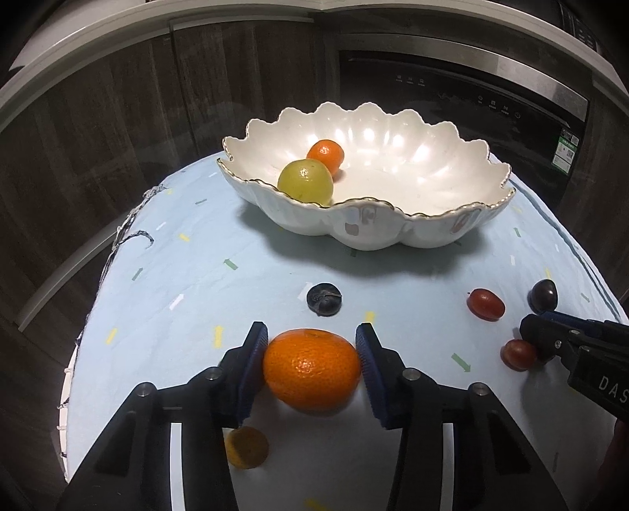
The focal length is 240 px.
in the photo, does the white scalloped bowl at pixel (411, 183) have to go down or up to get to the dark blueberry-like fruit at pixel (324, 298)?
Down.

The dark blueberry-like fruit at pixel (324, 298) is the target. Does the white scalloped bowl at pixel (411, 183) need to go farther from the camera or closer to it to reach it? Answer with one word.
Closer.

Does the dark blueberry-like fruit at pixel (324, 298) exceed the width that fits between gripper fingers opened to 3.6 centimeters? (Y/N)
N.

